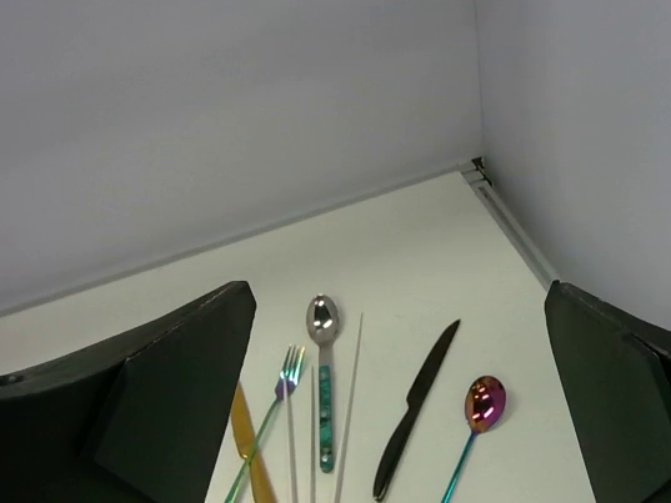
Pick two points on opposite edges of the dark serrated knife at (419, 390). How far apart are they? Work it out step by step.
Physical size ≈ 19.5 cm
Edges: (373, 497), (447, 327)
Size in pixels = sqrt((447 - 373)^2 + (497 - 327)^2) = 185 px
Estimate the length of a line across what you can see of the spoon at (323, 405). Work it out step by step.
Physical size ≈ 20.1 cm
Edges: (323, 295), (323, 471)
Size in pixels = 471 - 295 = 176 px
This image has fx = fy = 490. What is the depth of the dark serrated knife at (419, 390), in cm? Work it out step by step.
Distance = focal length * physical size / size in pixels = 490 * 19.5 / 185 = 51.6 cm
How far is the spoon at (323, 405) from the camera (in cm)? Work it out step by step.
Distance = focal length * physical size / size in pixels = 490 * 20.1 / 176 = 56.0 cm
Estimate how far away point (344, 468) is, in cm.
47.7
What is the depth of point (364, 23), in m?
0.641
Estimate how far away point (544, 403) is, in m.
0.492
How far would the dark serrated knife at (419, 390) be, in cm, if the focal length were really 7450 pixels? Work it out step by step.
Distance = focal length * physical size / size in pixels = 7450 * 19.5 / 185 = 785.3 cm
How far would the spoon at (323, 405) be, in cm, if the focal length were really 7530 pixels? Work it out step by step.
Distance = focal length * physical size / size in pixels = 7530 * 20.1 / 176 = 860.0 cm
